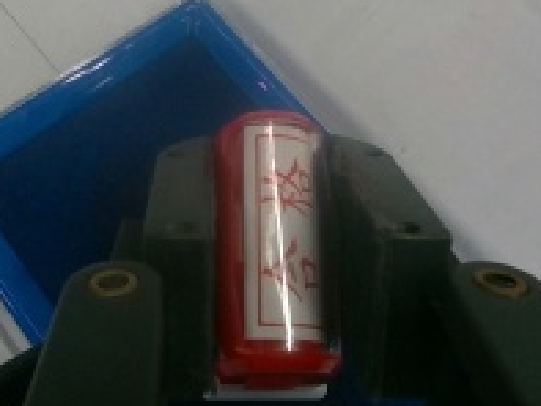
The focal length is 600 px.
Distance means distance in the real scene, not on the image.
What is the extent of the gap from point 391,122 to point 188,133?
0.061 metres

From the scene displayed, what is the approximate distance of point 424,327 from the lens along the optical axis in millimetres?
69

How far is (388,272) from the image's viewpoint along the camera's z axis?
0.219 feet

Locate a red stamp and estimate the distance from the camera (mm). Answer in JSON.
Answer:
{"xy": [278, 248], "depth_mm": 73}

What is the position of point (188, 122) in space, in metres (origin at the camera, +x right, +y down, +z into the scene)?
(-0.020, -0.020, 0.143)

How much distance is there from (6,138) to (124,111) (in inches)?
1.10

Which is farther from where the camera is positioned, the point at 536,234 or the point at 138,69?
the point at 536,234

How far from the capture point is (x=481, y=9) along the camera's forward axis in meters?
0.189

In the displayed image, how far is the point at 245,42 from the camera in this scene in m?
0.150

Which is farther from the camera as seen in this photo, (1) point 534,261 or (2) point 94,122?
(1) point 534,261

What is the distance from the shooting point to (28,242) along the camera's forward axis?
0.127m

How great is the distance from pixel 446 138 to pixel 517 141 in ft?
0.068

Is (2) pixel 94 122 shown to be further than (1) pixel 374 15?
No

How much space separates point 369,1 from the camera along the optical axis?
7.18 inches

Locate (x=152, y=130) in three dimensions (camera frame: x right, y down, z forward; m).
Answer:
(-0.028, -0.018, 0.141)

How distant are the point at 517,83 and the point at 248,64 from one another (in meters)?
0.085

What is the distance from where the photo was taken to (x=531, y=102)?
180 mm

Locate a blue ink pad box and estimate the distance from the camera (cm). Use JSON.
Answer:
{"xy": [61, 185], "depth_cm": 13.2}

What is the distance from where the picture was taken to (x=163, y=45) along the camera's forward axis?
147 millimetres
